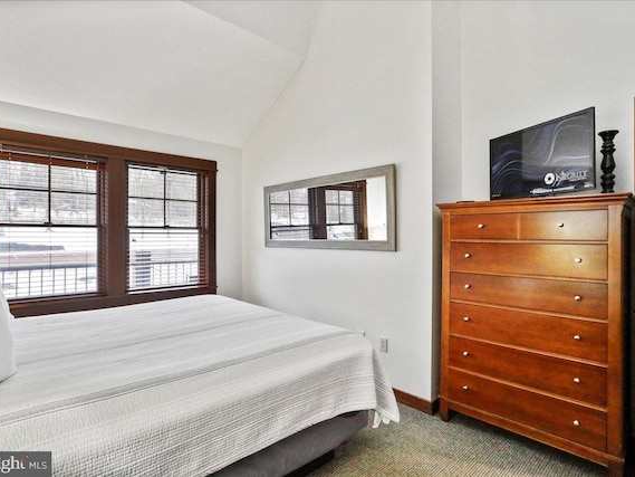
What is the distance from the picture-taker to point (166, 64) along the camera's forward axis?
324 cm

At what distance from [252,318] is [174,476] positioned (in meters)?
1.16

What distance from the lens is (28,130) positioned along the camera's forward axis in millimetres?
3297

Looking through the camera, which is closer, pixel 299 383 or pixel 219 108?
pixel 299 383

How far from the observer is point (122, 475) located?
3.77 ft

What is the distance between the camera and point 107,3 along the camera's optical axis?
2.66 meters

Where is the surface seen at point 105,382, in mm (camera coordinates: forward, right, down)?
(1384, -803, 547)

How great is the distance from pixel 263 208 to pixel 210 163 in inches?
34.0

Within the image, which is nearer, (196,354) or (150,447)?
(150,447)

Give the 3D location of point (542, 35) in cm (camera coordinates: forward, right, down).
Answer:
(245, 159, -143)

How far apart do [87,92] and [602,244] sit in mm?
4061

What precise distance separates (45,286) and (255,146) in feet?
8.36

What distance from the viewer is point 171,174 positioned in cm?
414

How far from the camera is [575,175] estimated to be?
6.52 feet

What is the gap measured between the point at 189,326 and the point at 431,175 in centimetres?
193

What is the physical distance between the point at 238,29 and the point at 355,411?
3089mm

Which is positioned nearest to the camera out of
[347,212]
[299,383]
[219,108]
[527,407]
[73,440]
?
[73,440]

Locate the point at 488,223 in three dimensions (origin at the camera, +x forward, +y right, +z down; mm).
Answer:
(2196, 1077, -91)

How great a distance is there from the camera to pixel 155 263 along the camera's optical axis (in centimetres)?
404

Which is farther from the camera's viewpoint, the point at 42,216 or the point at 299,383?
the point at 42,216

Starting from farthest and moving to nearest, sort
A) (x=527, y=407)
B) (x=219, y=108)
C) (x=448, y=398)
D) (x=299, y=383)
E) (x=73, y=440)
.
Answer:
(x=219, y=108)
(x=448, y=398)
(x=527, y=407)
(x=299, y=383)
(x=73, y=440)

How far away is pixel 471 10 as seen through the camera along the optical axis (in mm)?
2830

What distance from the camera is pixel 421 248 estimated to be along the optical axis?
8.68 ft
